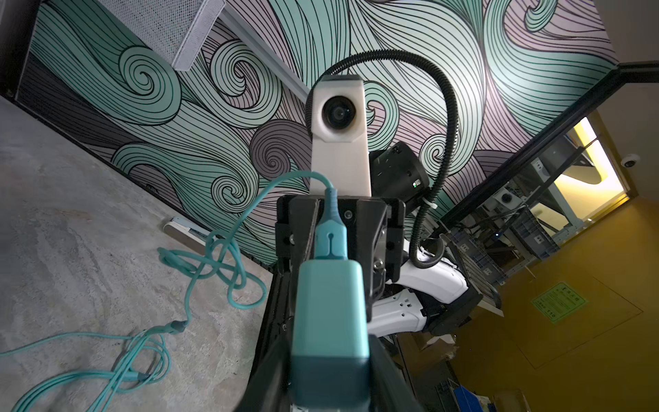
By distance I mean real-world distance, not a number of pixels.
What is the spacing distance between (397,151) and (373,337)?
19.6 centimetres

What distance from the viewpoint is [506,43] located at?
1.690 ft

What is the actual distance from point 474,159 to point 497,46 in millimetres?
240

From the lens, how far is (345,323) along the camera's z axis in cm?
8.0

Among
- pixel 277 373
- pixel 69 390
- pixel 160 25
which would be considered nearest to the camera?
pixel 277 373

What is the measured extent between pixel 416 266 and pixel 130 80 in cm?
69.8

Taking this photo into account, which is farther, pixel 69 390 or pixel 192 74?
pixel 192 74

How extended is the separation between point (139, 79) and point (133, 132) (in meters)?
0.120

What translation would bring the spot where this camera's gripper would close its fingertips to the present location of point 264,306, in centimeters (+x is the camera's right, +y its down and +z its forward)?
(-14.8, 16.6, 47.5)

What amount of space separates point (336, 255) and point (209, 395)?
1.381ft

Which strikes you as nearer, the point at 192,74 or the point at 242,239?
the point at 192,74

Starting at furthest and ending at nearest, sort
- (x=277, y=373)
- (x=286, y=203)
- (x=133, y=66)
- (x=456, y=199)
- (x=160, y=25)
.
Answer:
(x=456, y=199), (x=133, y=66), (x=160, y=25), (x=286, y=203), (x=277, y=373)

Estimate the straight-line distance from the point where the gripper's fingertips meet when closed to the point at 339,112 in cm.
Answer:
12.5

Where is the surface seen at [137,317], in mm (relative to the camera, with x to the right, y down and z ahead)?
(-304, 160, 374)

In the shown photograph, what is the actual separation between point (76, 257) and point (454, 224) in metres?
0.842

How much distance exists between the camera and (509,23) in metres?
0.500

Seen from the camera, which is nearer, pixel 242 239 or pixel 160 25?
pixel 160 25

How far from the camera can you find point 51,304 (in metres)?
0.316

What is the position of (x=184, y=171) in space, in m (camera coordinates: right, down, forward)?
(-0.376, -0.102, 0.618)

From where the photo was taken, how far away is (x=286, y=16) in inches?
19.05

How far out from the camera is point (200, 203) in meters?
0.658

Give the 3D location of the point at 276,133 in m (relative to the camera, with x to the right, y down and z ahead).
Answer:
(-0.122, -0.185, 0.587)

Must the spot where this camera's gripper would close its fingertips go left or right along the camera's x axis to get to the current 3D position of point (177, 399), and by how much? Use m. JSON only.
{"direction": "left", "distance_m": 0.217}

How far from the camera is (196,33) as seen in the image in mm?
430

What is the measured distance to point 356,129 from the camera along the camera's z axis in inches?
5.93

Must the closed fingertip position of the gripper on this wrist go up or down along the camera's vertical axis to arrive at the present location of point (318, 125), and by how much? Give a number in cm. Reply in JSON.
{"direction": "up", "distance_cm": 10.3}

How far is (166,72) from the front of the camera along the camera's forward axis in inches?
20.48
